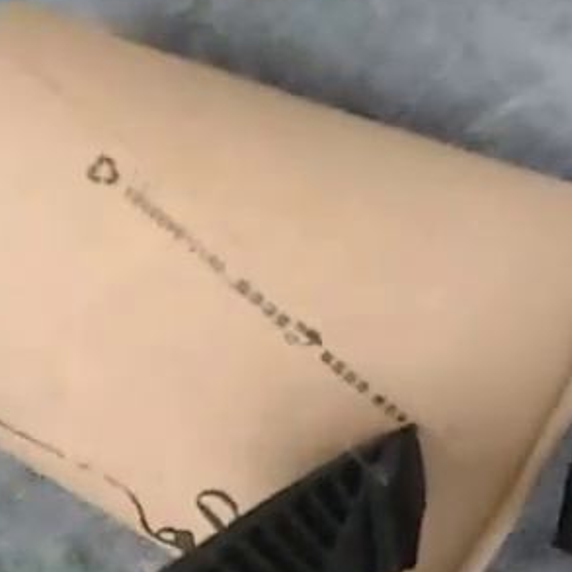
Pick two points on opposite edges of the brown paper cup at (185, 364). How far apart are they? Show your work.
True size ≈ 6.7 cm
Endpoints: (104, 509), (330, 109)
Size in the image = √((330 − 104)² + (509 − 109)²) = 459 px
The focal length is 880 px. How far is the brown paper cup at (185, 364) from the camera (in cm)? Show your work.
Depth = focal length × true size / size in the image = 880 × 6.7 / 459 = 12.8 cm
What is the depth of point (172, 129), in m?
0.12
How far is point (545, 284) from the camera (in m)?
0.13
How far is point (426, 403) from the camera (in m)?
0.13
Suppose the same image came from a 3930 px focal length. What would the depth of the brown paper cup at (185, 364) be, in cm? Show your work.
Depth = focal length × true size / size in the image = 3930 × 6.7 / 459 = 57.4 cm
